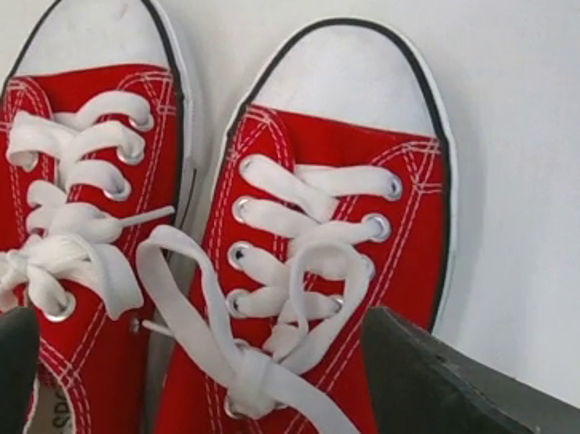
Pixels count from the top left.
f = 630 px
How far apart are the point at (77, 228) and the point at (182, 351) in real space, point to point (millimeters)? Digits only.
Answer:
49
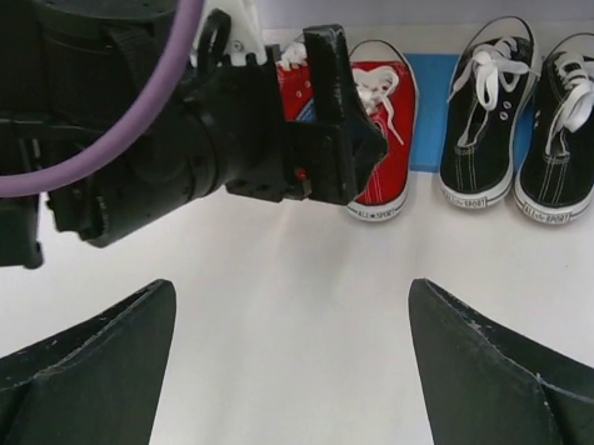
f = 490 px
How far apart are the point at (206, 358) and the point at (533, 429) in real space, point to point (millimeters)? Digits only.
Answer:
382
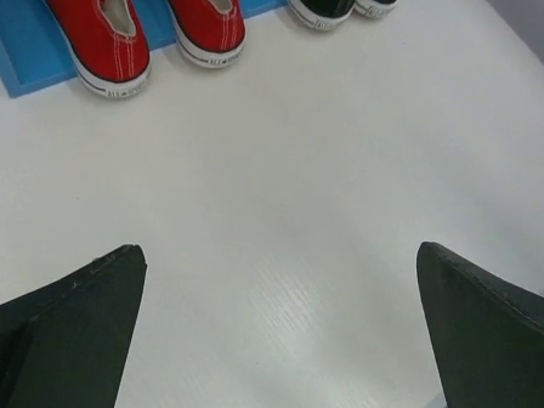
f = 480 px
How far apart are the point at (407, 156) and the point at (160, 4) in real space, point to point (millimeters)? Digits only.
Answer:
296
